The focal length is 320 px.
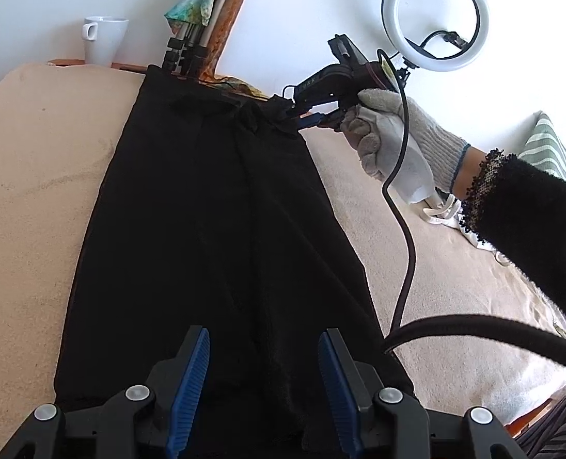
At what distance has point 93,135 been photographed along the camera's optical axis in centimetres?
26.4

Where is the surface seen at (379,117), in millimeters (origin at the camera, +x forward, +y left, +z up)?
(313, -103, 119)

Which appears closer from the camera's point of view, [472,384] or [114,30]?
[472,384]

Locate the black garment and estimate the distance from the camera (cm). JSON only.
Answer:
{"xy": [216, 228], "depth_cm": 22.4}

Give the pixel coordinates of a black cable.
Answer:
(403, 224)

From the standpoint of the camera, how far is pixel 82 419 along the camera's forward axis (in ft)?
0.204

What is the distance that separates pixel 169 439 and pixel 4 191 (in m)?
0.224

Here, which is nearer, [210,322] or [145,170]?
[210,322]

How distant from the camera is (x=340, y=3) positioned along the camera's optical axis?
1.633ft

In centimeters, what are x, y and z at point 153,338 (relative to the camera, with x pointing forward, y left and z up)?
(14.0, 6.3, -5.3)

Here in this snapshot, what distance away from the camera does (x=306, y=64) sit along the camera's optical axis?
0.579m

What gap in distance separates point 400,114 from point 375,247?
143 mm

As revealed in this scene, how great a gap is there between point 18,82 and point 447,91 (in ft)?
2.856

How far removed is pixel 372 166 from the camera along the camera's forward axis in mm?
323

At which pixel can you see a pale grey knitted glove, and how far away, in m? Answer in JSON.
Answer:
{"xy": [434, 137], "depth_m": 0.287}

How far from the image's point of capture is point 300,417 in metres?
0.134

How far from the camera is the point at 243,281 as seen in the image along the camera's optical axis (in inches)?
7.75

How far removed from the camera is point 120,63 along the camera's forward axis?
495mm

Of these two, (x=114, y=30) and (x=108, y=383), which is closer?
(x=108, y=383)

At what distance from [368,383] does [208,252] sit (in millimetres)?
145
